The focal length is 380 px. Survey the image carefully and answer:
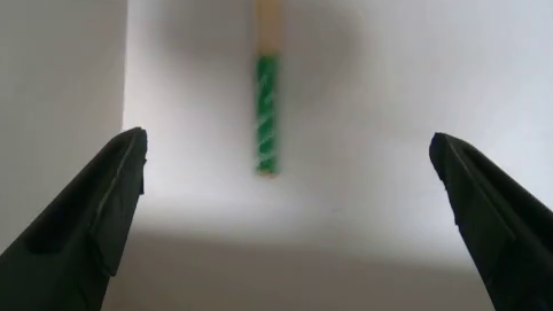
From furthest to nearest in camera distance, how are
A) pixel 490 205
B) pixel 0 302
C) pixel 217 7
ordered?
1. pixel 217 7
2. pixel 490 205
3. pixel 0 302

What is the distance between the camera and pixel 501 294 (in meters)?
0.092

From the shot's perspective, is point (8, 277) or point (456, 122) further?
point (456, 122)

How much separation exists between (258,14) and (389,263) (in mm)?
184

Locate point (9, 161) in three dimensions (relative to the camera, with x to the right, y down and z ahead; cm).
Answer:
(-10.3, 0.2, 14.1)

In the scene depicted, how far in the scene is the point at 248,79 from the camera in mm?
242

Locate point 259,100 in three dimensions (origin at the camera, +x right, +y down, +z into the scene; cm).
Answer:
(-1.1, -3.6, 24.2)

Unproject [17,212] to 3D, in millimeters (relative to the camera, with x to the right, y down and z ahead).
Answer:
(-103, 23, 145)

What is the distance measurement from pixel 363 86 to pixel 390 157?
0.049 meters

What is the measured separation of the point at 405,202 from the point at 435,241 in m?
0.033

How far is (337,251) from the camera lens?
25.7 centimetres

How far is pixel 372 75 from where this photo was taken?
0.780ft

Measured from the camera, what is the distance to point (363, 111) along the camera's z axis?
9.51 inches

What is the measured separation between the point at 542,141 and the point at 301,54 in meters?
0.160

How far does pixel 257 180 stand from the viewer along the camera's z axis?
25.3 centimetres

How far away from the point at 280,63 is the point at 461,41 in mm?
111

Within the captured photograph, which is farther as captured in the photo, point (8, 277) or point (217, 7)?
point (217, 7)

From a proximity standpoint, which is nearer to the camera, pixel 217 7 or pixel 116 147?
pixel 116 147

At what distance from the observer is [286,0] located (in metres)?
0.232

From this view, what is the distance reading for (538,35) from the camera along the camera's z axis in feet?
0.753

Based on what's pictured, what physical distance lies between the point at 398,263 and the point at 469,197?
164mm

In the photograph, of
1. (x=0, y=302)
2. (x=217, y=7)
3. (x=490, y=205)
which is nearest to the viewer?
(x=0, y=302)

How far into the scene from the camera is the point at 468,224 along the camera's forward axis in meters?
0.106
